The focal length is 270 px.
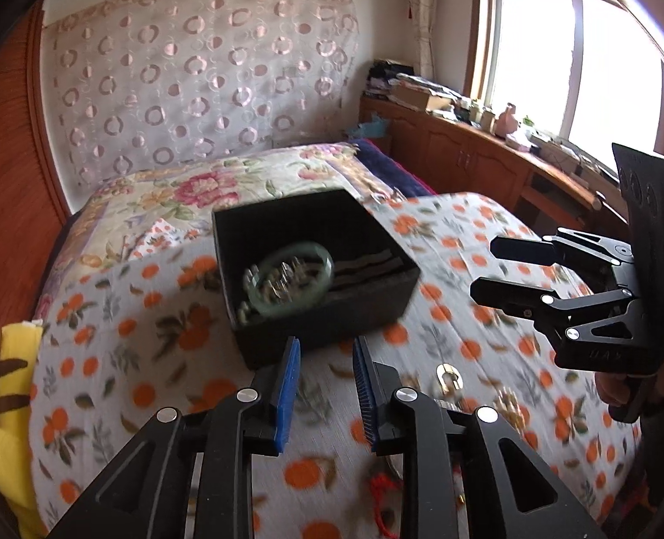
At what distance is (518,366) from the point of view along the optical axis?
7.04 inches

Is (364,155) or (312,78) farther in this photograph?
(312,78)

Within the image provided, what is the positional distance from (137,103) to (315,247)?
196.2cm

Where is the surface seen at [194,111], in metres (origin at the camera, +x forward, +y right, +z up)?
(1.446, -0.947, 1.109)

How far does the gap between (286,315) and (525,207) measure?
1487mm

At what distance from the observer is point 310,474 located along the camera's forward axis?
12.3cm

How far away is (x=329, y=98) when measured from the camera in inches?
70.66

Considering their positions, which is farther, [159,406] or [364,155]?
[364,155]

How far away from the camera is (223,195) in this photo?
0.897 meters

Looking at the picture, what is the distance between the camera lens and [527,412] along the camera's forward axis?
0.483 ft

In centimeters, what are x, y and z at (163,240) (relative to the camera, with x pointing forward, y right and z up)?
(63.9, -47.1, 8.5)

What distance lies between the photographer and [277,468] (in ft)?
0.405

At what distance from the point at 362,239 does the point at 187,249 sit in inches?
7.26

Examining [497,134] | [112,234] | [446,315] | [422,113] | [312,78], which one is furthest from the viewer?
[312,78]

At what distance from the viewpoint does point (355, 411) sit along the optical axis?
0.508 feet

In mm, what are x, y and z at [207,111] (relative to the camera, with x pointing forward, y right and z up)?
(1495, -868, 1119)

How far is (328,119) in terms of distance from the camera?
190.2cm

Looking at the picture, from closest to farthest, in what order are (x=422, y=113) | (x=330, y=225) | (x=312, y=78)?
1. (x=330, y=225)
2. (x=422, y=113)
3. (x=312, y=78)

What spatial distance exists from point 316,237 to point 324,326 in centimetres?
11.9

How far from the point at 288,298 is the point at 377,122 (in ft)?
6.134

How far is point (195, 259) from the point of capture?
0.248 m

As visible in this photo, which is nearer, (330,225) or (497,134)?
(330,225)

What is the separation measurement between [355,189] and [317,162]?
28.9cm
